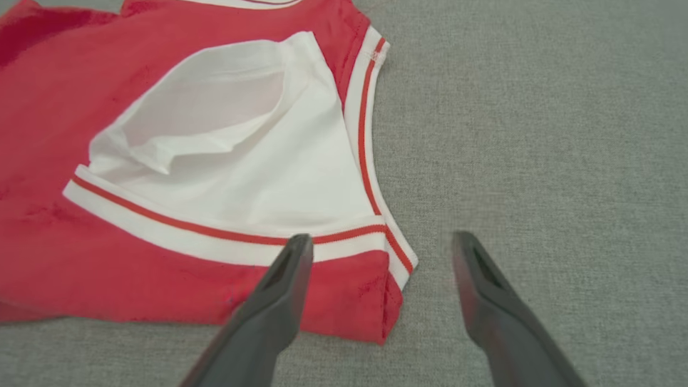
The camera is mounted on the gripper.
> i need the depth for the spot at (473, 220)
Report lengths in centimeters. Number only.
17.1
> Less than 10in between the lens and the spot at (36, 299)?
Yes
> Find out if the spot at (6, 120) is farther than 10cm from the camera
Yes
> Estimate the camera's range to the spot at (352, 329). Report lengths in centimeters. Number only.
14.2
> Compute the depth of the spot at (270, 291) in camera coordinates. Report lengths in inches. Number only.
3.1
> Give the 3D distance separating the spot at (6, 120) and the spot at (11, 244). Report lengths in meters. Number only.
0.102
